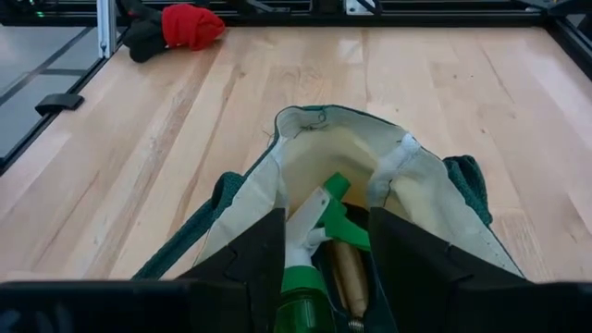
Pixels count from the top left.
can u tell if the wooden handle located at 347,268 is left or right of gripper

right

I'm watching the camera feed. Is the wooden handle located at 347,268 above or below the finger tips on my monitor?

Below

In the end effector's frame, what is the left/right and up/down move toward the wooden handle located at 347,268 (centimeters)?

right: 2.1 and down: 7.0

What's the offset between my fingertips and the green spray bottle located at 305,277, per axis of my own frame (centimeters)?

left: 0.6, down: 6.1 and forward: 4.0

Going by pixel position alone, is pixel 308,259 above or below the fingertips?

Below

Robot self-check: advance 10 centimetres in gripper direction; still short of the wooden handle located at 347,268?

No

